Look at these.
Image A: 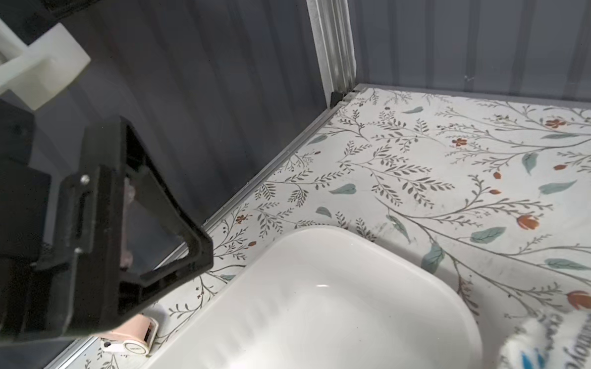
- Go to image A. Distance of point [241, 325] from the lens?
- about 10.2 inches
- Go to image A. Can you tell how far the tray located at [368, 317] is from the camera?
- about 10.7 inches
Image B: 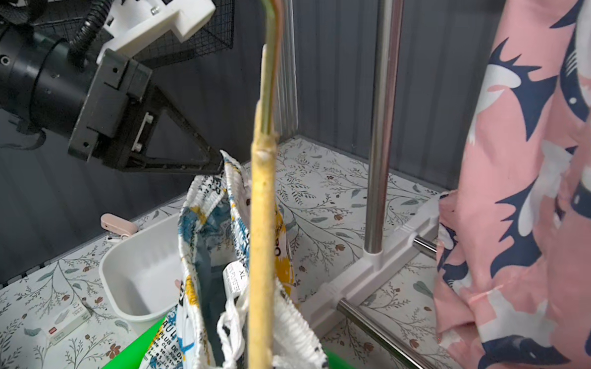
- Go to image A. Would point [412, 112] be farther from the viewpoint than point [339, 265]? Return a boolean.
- true
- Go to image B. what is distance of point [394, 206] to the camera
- about 24.5 inches
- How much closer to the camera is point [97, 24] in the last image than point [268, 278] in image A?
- 2.3 inches
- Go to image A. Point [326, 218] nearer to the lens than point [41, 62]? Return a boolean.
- false
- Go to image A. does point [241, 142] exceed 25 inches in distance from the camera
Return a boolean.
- false
